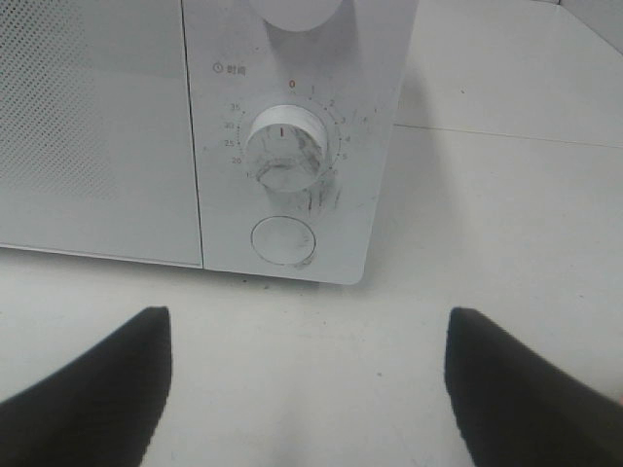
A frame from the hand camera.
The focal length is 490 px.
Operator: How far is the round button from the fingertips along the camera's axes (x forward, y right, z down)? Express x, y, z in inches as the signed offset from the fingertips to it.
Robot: 5.8, -0.6, -0.7
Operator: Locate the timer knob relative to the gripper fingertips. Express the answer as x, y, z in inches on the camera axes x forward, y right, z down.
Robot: 3.6, -0.4, -2.4
